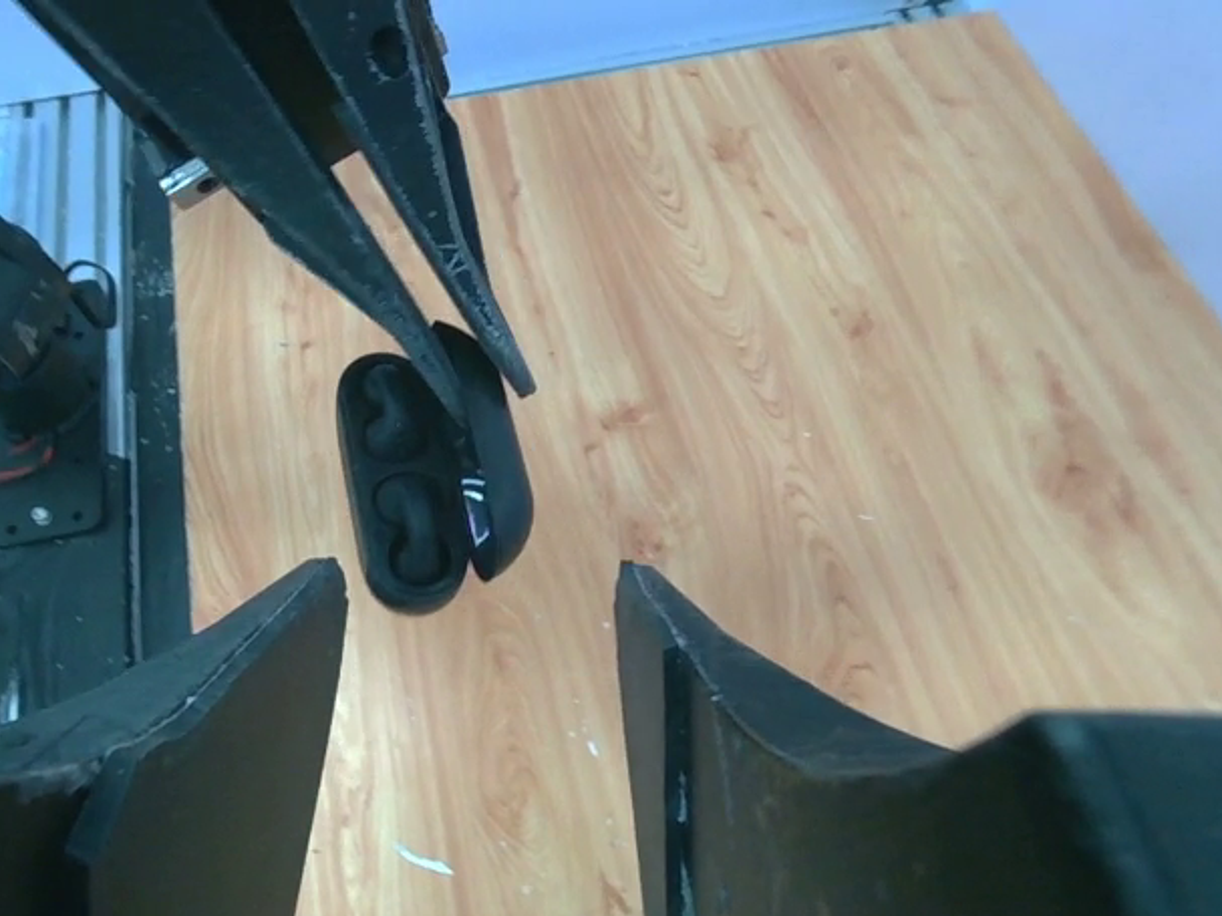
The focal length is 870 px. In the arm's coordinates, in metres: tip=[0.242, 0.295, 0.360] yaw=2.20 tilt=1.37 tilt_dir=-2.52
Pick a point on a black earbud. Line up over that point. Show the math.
Black earbud: pixel (405, 498)
Going straight down, the gripper lands at: (493, 825)
Offset right in the picture ≈ -0.016 m
Offset up in the picture ≈ 0.034 m
Picture right, in the arm's axes = (cos(yaw), sin(yaw)) = (cos(2.20), sin(2.20)) = (-0.589, 0.808)
Picture up, in the arm's axes = (-sin(yaw), cos(yaw)) = (-0.808, -0.589)
Move = offset right × picture right + offset up × picture up = -0.016 × (-0.589, 0.808) + 0.034 × (-0.808, -0.589) = (-0.018, -0.033) m
New position = tip + move = (0.242, 0.295) + (-0.018, -0.033) = (0.224, 0.262) m
Distance to move = √((-0.018)² + (-0.033)²) = 0.038 m
Lined up before moving (within 0.02 m)? 0.038 ≥ 0.02, so no
